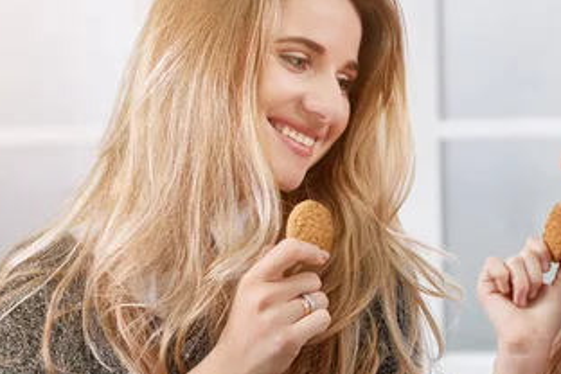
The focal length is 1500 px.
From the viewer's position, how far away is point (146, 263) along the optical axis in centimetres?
199

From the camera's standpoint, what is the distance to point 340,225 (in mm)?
2121

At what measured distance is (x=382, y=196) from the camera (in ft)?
7.14

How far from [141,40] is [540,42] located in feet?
3.88

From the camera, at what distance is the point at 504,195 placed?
304cm

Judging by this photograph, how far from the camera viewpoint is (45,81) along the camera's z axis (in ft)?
10.7

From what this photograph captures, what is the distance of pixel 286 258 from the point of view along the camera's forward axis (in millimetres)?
1730

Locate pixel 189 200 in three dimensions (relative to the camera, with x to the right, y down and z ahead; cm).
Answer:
(-12, 2, 204)

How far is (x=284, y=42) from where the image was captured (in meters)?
2.04

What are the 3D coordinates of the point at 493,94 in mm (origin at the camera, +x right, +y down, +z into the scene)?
(436, -190, 3064)

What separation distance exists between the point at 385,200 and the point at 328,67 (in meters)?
0.24

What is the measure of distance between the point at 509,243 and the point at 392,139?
3.02 feet

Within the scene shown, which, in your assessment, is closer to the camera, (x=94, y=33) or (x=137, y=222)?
(x=137, y=222)

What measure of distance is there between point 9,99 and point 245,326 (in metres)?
1.66

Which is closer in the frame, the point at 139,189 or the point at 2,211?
the point at 139,189

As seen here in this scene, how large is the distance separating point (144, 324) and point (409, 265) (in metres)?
0.43

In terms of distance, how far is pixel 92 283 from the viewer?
1.97 meters

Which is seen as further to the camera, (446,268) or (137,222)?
(446,268)

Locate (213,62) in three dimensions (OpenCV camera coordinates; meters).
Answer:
(-0.09, -0.17, 2.03)

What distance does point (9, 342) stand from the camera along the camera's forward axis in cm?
196

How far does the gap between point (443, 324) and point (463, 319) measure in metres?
0.09
